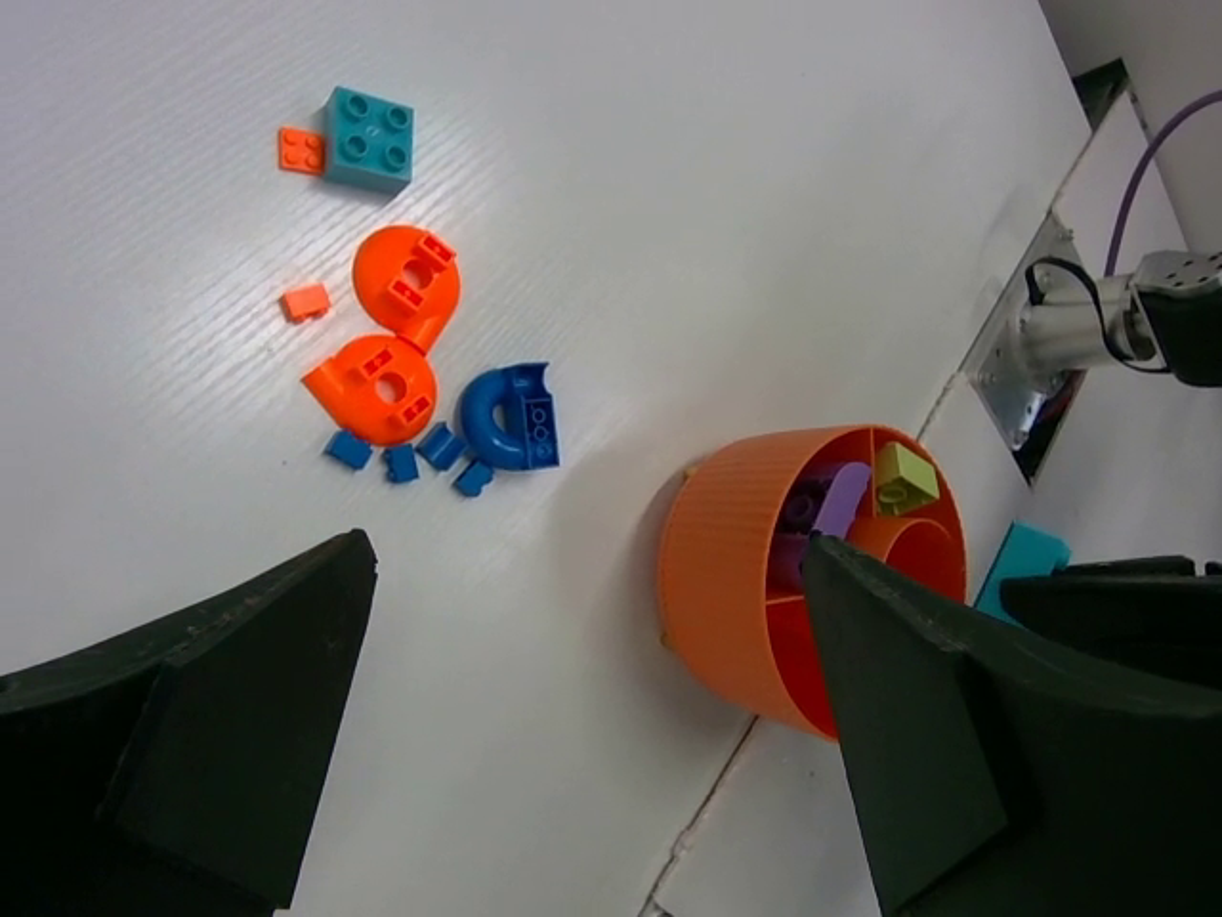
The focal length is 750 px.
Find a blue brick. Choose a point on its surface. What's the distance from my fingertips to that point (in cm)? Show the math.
Where the fingertips would meet: pixel (584, 552), depth ≈ 14.9 cm
Blue brick: pixel (367, 128), depth ≈ 29.9 cm
Forward = object depth - fingertip depth = 29.9 - 14.9 = 15.0 cm
Right of the fingertips ≈ -9.4 cm
Down from the fingertips ≈ -15.1 cm
Straight-line distance = √(forward² + right² + down²) = √(15.0² + (-9.4)² + (-15.1)²) = 23.3 cm
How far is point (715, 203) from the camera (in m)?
0.42
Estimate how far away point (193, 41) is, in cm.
28.1
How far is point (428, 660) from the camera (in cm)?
32.5
